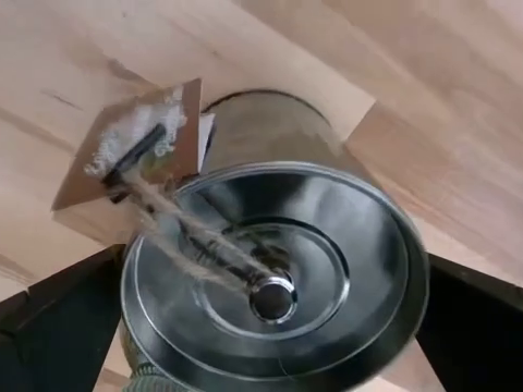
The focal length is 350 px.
Distance between end-effector fingertips and the silvery tin cup holder at (275,267)? Answer: 0.026 m
